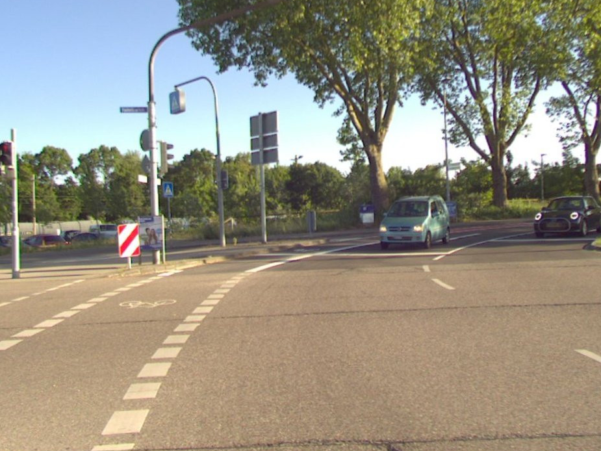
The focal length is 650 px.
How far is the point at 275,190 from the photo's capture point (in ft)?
161

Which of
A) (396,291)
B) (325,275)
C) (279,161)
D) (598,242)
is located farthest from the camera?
(279,161)

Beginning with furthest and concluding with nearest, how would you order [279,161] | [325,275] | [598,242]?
[279,161], [598,242], [325,275]

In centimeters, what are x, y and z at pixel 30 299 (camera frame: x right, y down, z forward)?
(-479, 128, 1158)

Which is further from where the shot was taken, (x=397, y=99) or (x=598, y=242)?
(x=397, y=99)

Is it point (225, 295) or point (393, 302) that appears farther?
point (225, 295)

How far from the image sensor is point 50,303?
35.0 ft

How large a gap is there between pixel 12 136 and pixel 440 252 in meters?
12.4

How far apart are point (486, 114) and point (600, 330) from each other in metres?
35.1

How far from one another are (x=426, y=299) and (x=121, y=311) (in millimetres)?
4522

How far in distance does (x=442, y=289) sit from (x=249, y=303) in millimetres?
3319

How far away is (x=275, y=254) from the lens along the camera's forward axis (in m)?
20.8

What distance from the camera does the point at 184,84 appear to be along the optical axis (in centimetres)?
2518

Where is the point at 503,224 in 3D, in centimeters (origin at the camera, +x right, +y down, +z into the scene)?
(1211, -5, 3861)

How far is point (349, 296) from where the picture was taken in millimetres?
10294

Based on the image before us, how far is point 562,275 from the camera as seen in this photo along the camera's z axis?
12330 mm

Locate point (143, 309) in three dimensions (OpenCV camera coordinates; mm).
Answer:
(-2321, 1198, 9617)

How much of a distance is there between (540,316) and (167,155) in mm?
11945

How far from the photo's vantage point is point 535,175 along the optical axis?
63.0 metres

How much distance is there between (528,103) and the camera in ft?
143

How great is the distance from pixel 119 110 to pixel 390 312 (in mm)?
11116

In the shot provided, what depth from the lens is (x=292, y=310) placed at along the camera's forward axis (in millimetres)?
9187

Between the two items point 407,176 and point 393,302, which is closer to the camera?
point 393,302
